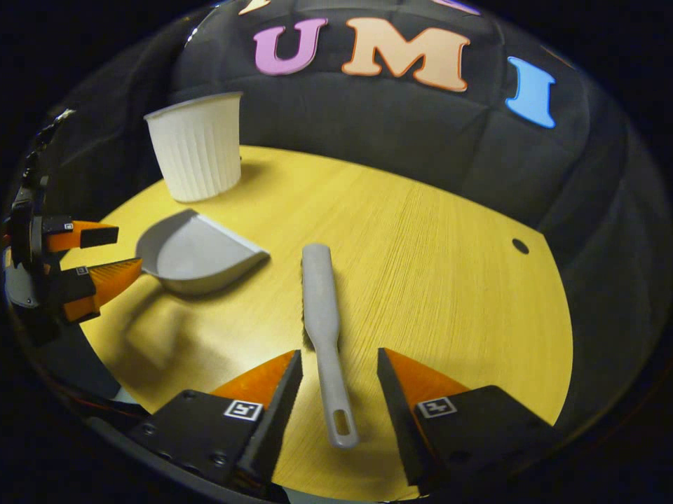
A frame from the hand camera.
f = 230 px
Judging by depth only, is the dustpan at (194, 252) nearer to the viewer than the spot at (172, 383)? Return a boolean. False
camera to the spot at (207, 346) distance pls
Give it in centimetres. Just the number. 17.5
Is it more than 13 centimeters from the camera to the spot at (191, 332)? Return a boolean. True
Could you estimate how far the spot at (224, 371) is from the camera? Give it in centimetres. Just the number. 16.1
